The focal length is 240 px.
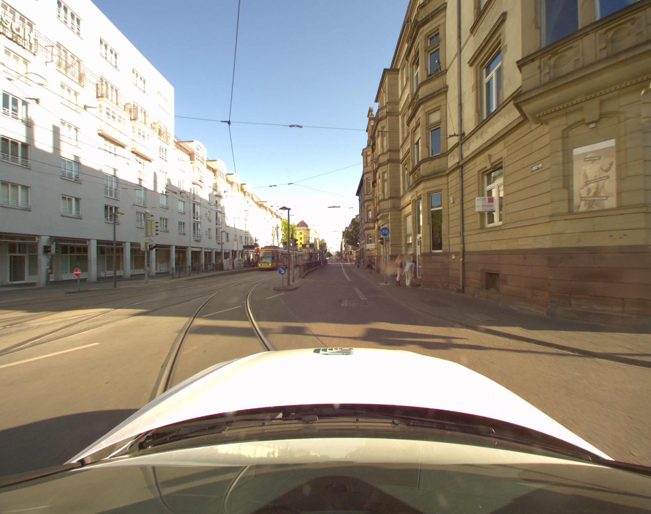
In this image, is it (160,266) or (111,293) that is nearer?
(111,293)

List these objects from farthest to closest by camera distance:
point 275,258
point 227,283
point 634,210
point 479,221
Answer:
point 275,258 → point 227,283 → point 479,221 → point 634,210

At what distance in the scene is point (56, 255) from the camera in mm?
20175

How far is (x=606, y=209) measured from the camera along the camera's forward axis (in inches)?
212

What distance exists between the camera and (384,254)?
2259cm

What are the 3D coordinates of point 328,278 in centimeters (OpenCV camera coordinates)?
(-17, 187, 2043)

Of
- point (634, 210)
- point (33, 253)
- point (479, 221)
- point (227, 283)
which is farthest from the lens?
point (33, 253)

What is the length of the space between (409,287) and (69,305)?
12.6 metres

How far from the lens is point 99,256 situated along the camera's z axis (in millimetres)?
23691

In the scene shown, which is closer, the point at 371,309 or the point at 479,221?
the point at 371,309

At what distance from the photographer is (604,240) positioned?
5.42 meters

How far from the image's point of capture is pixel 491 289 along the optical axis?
867cm

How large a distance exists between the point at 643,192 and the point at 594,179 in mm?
819

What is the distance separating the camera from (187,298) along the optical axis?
27.8 ft

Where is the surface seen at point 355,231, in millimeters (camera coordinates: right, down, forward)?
(6772, -6326, 64346)

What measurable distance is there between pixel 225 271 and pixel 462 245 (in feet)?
71.6

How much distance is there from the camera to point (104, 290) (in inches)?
425

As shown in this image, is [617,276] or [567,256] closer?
[617,276]

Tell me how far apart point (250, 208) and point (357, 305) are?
52.8 metres

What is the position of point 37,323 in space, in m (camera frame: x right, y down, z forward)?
(-5.96, 1.37, 4.96)

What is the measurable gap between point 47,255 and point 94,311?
17.6 m

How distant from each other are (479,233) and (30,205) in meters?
26.6

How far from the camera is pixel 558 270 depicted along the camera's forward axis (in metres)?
5.91
